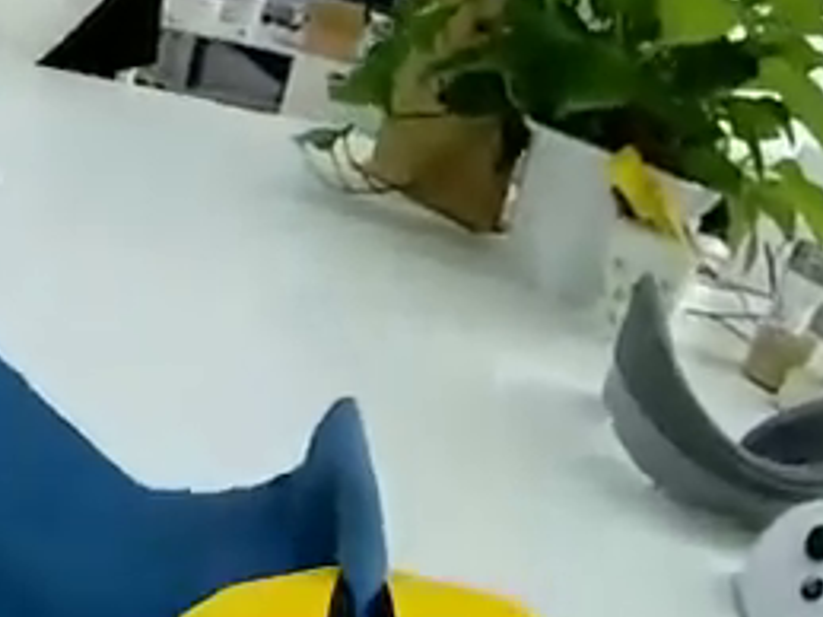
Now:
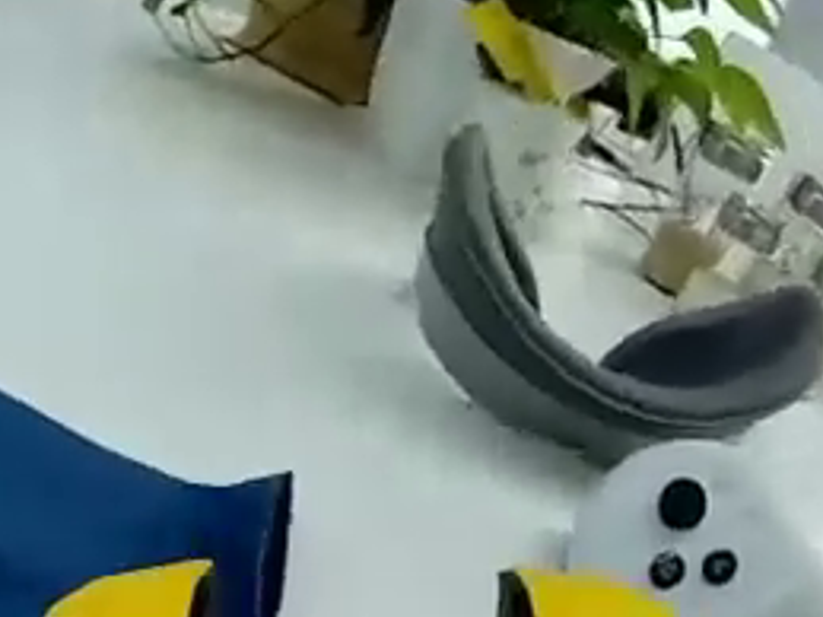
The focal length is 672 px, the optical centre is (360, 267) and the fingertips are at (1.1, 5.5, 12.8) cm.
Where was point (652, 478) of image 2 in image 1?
[800, 526]
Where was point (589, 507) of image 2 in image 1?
[755, 551]
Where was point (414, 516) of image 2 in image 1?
[634, 570]
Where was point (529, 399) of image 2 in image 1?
[701, 480]
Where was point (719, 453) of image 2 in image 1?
out of view
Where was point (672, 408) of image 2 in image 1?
[801, 480]
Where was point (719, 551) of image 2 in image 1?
out of view
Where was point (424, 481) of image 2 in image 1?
[629, 548]
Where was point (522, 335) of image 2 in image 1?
[702, 434]
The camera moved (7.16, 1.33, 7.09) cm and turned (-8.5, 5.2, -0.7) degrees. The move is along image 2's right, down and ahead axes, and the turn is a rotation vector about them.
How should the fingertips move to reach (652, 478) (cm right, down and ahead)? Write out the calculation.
In image 1: (800, 526)
Lens distortion: too large to triangulate
Depth ≈ 17.2 cm
Right of the camera ≈ 8.4 cm
Down from the camera ≈ 6.0 cm
Offset = (right, down, depth) - fingertips = (8.4, 6.0, 17.2) - (1.1, 5.5, 12.8) = (7.3, 0.5, 4.4) cm
Between the fingers? no
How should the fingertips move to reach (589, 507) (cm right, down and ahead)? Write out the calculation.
In image 1: (755, 551)
Lens distortion: too large to triangulate
Depth ≈ 18.1 cm
Right of the camera ≈ 6.8 cm
Down from the camera ≈ 7.1 cm
Offset = (right, down, depth) - fingertips = (6.8, 7.1, 18.1) - (1.1, 5.5, 12.8) = (5.7, 1.6, 5.3) cm
Between the fingers? no
